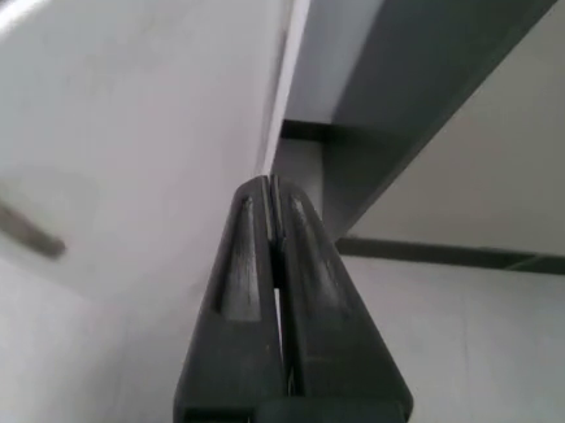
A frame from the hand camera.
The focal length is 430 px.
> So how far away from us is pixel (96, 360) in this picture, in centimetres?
94 centimetres.
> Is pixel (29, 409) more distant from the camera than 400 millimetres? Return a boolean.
true
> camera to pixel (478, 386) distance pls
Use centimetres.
About 99 centimetres.
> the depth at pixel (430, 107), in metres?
The camera is 0.47 metres from pixel (430, 107).
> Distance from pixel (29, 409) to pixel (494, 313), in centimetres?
About 109 centimetres, straight-line.
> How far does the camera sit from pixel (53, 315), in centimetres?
96 centimetres or so.
